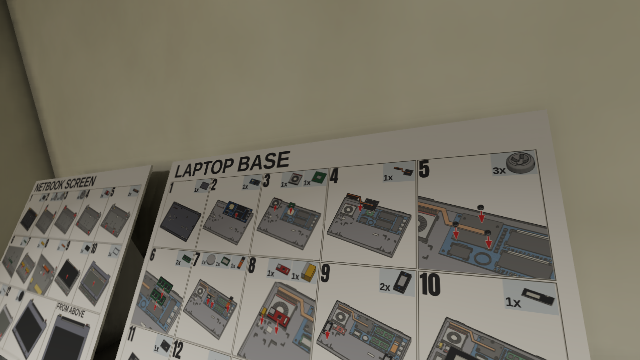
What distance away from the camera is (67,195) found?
1.707 feet

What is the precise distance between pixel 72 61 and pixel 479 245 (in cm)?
78.6

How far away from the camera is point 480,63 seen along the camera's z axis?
267 mm

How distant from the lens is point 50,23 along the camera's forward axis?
590 millimetres

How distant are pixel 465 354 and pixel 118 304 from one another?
497 millimetres

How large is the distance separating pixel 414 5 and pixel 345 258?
10.11 inches

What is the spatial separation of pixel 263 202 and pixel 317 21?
22.1 cm

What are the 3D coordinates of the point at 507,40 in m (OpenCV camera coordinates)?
(0.170, -0.127, 0.255)

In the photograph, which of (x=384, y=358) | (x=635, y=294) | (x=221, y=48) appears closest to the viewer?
(x=384, y=358)

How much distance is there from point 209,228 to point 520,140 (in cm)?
30.6

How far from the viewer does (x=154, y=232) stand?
36.4cm

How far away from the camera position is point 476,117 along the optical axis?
0.277 meters

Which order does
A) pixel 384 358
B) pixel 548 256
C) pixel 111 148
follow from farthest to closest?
pixel 111 148, pixel 384 358, pixel 548 256

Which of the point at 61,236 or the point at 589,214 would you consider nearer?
the point at 589,214

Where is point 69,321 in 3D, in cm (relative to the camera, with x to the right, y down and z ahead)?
(-34.4, 19.4, 38.6)

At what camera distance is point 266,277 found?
263 mm

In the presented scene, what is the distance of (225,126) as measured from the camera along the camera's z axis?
0.426 m

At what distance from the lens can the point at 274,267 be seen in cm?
26.3

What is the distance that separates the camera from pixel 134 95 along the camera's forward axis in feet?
1.673

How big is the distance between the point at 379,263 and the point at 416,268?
0.028m

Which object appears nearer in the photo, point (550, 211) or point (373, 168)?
point (550, 211)

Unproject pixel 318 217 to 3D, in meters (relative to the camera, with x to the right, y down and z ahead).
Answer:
(-0.001, 0.035, 0.259)

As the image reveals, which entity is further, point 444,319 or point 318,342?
point 318,342
